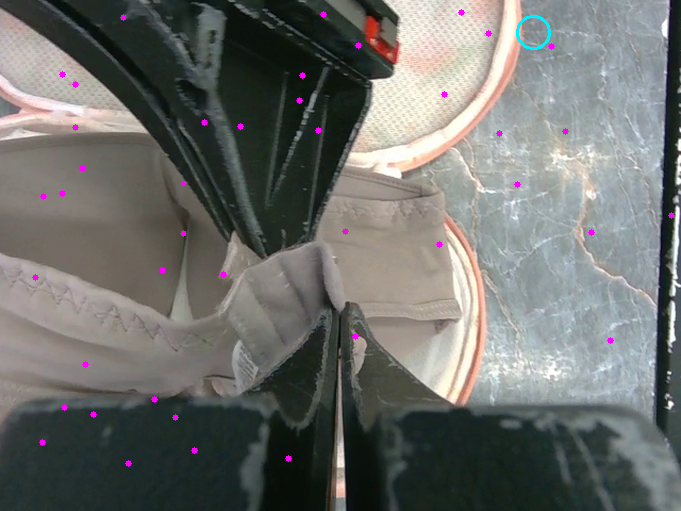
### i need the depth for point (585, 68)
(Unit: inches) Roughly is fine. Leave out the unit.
11

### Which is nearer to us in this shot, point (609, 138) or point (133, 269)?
point (133, 269)

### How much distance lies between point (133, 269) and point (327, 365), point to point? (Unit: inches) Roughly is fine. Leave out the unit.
6

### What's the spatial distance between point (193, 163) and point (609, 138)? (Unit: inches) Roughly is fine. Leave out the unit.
10

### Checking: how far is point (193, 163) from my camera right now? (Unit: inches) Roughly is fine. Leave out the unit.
5

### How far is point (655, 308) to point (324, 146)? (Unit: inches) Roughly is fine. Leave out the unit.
9

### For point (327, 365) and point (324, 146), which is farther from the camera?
point (324, 146)

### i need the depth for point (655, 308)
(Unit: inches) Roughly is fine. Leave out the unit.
11

